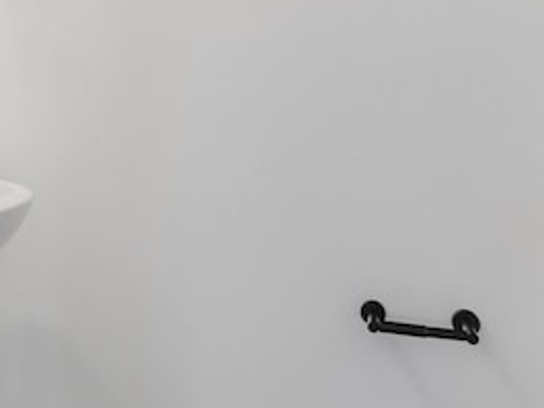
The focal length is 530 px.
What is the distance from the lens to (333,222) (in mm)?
1152

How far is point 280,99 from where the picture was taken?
113cm

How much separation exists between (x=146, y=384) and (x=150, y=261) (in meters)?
0.29

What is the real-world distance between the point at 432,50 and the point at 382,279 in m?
0.46

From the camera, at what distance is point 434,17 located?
1.05m

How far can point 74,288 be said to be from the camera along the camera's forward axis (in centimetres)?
129

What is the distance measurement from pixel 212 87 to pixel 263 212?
0.98 ft

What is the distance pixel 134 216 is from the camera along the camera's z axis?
1.23 m

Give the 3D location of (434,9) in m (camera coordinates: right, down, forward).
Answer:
(0.30, -0.38, 1.05)

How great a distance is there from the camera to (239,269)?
1206 millimetres

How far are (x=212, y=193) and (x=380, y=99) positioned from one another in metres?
0.41

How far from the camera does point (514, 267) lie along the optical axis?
1110 mm

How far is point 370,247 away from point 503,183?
268 mm

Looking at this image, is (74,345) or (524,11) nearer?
(524,11)

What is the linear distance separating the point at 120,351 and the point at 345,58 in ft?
2.80

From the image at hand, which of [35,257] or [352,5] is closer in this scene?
[352,5]

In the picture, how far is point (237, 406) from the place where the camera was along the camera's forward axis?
125cm

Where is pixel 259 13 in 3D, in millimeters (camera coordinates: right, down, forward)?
(-31, -414, 1107)

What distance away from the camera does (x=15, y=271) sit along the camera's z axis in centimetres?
131

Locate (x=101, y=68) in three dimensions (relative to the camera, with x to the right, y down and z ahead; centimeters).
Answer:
(-41, -33, 119)
